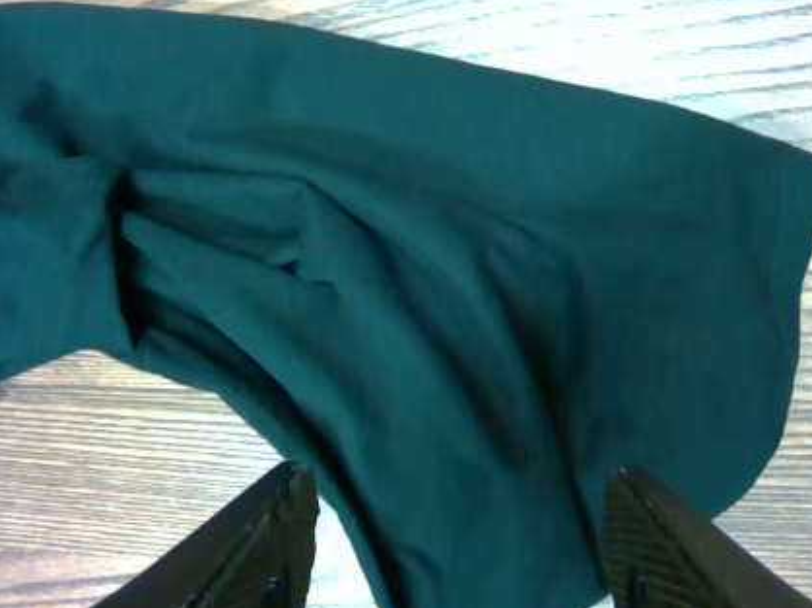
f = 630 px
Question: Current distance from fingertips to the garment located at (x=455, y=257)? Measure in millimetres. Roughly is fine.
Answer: 178

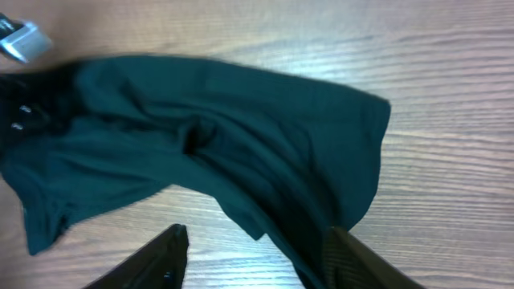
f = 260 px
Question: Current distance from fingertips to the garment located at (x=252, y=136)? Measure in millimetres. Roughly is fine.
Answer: 237

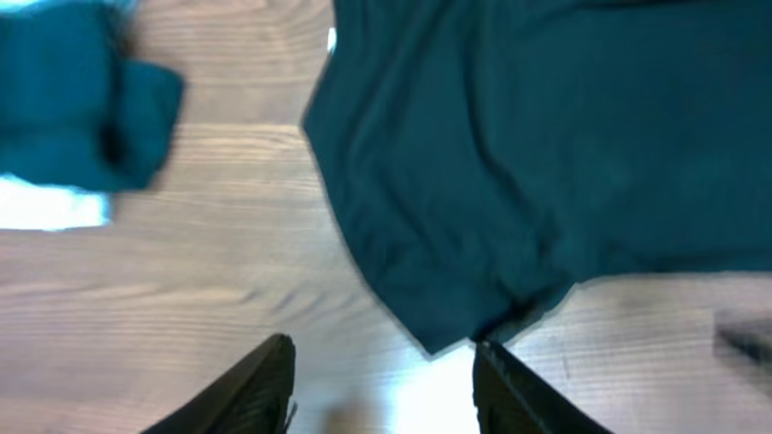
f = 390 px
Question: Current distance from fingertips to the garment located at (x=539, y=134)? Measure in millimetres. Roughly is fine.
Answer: 321

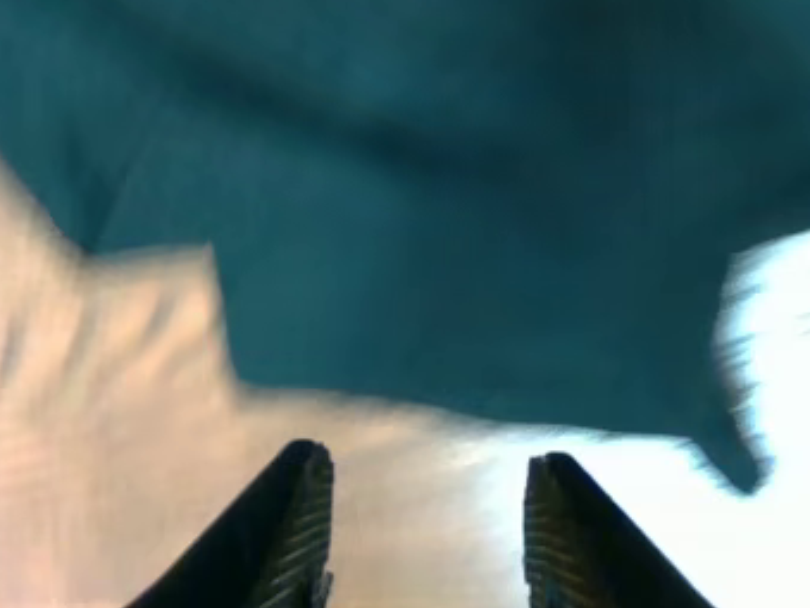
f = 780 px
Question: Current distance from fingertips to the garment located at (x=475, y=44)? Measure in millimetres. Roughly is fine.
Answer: 117

